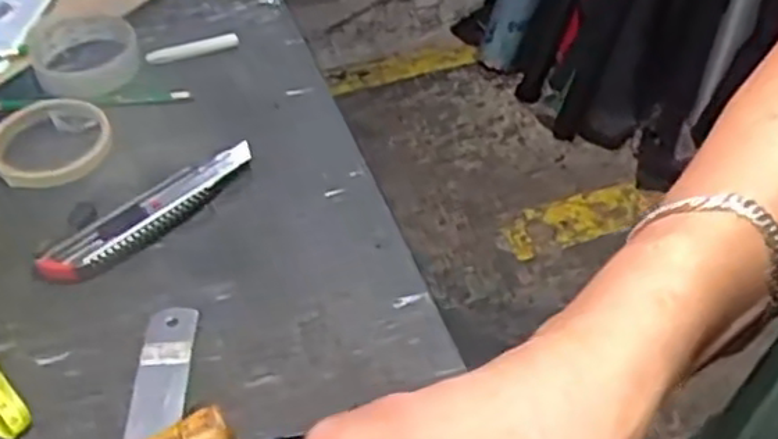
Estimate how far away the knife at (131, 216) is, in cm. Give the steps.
Edge pixels: (43, 279), (252, 156)
Actual size across the line of sight: about 16.7 cm
Size in the image = sqrt((252 - 43)^2 + (279 - 156)^2) = 243 px
Focal length: about 820 px
Distance = focal length * actual size / size in the image = 820 * 16.7 / 243 = 56.4 cm
